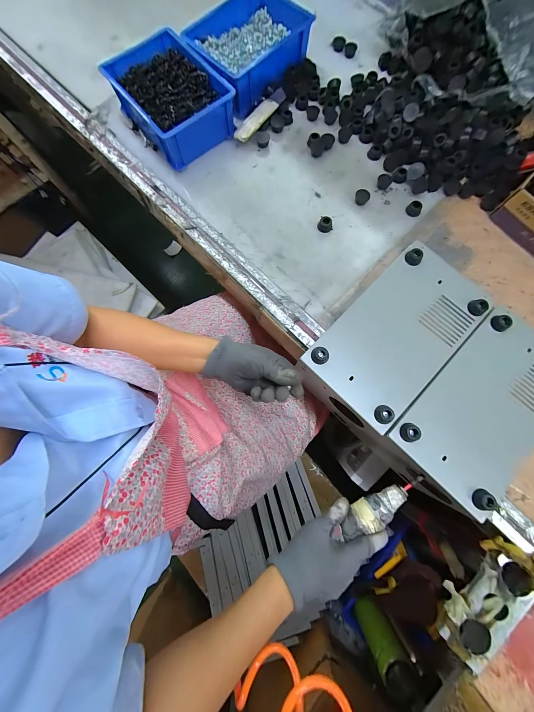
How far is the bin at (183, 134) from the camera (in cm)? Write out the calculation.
Edge pixels: (131, 48), (217, 146)
Real span ≈ 22.8 cm
Apparent span = √((217 - 131)² + (146 - 48)²) = 130 px
Focal length ≈ 250 px
Depth = focal length × real span / apparent span = 250 × 22.8 / 130 = 43.8 cm
